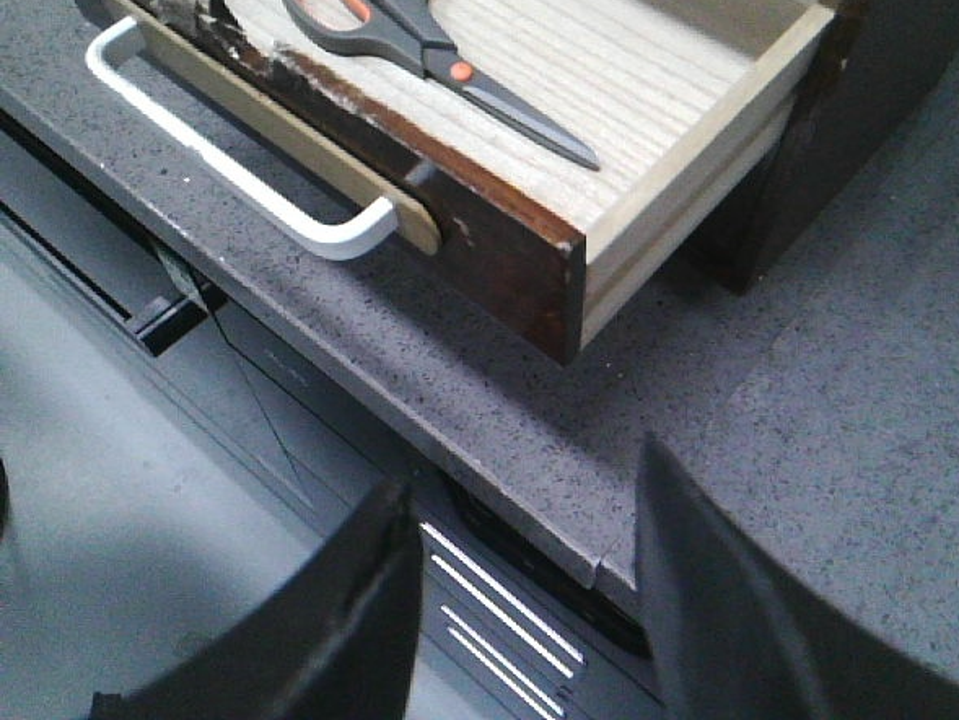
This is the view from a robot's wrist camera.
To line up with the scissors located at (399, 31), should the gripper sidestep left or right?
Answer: left
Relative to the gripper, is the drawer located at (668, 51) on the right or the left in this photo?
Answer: right
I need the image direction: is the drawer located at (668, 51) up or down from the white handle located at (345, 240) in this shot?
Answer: up
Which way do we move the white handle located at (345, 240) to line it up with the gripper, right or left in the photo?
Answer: right
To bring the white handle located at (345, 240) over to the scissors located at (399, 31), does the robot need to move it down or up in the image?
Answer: up
